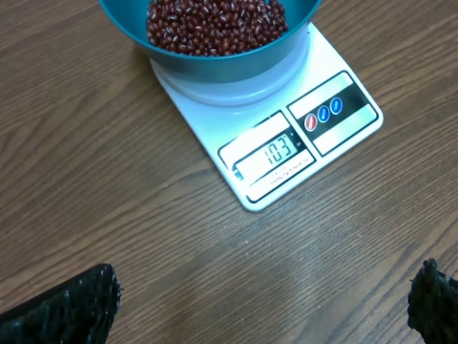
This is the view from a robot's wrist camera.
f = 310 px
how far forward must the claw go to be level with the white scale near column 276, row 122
19.2 cm.
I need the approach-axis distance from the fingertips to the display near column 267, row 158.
17.3 cm.
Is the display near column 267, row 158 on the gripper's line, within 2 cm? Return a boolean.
False
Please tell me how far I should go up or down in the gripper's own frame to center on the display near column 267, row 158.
3.4 cm down.
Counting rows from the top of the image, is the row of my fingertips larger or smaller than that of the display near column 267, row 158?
Larger.
